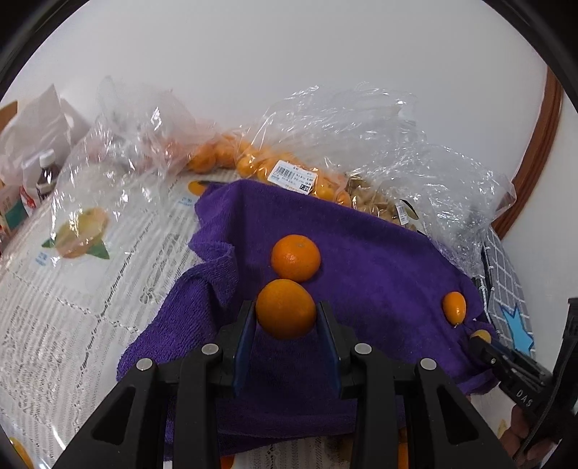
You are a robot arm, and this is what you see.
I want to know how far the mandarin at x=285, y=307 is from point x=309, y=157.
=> 25.3 centimeters
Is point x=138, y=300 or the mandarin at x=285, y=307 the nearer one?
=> the mandarin at x=285, y=307
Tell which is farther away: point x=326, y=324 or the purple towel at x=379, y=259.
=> the purple towel at x=379, y=259
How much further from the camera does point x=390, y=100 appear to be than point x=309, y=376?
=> 8.0 centimeters
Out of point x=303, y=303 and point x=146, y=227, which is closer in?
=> point x=303, y=303
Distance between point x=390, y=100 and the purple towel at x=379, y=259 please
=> 20.5 centimeters
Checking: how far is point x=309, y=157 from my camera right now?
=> 30.0 centimeters
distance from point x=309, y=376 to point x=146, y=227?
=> 18.6 centimeters
